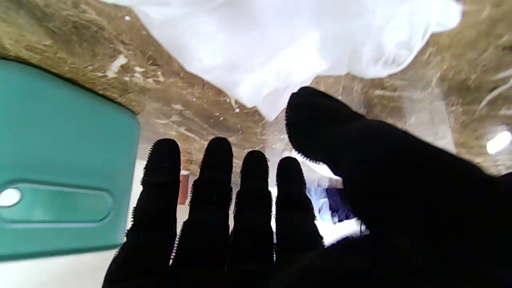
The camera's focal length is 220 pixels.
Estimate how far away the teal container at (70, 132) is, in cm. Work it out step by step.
Physical size ≈ 14.6 cm
Edges: (69, 82), (69, 253)
Apparent size = 253 - 82 = 171 px
Distance from the camera = focal length * physical size / apparent size = 220 * 14.6 / 171 = 18.8 cm
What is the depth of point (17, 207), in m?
0.148
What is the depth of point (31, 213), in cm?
15.4
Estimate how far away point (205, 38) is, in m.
0.141
